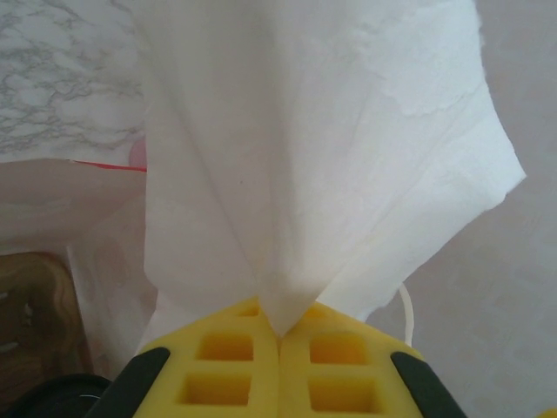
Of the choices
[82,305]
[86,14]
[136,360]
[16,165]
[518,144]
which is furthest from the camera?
[86,14]

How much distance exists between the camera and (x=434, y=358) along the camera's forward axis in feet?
1.638

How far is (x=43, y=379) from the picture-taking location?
0.301 metres

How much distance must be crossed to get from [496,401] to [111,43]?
0.731m

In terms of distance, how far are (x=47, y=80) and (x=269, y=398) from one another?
1.613 feet

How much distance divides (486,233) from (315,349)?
45.3cm

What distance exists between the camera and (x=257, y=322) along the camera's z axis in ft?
0.244

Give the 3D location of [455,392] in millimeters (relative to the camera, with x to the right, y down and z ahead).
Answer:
(256, 265, 484)

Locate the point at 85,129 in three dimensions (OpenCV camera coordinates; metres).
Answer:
(-0.242, -0.099, 0.426)

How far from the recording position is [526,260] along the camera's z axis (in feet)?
1.350

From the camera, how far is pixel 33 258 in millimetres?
308

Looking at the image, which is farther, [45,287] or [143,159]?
[143,159]

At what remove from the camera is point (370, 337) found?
6.8 centimetres

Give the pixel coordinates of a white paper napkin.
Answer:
[323, 157]

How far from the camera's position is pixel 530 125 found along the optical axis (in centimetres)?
39.6

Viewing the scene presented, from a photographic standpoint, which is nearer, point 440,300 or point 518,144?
point 518,144

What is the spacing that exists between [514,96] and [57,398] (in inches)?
20.90

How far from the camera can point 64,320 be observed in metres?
0.311
